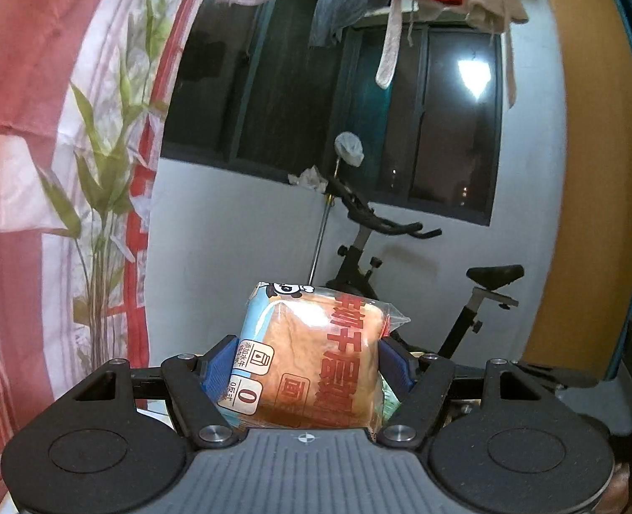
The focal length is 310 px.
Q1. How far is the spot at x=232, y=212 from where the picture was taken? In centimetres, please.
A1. Around 126 cm.

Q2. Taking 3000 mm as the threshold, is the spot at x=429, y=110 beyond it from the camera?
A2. No

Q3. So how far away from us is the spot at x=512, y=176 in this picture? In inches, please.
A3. Looks like 48 in.

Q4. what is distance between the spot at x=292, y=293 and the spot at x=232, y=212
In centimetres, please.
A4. They're about 117 cm apart.

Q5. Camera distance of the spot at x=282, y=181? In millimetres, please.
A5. 1542 mm.

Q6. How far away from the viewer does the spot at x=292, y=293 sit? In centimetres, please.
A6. It's roughly 15 cm from the lens.

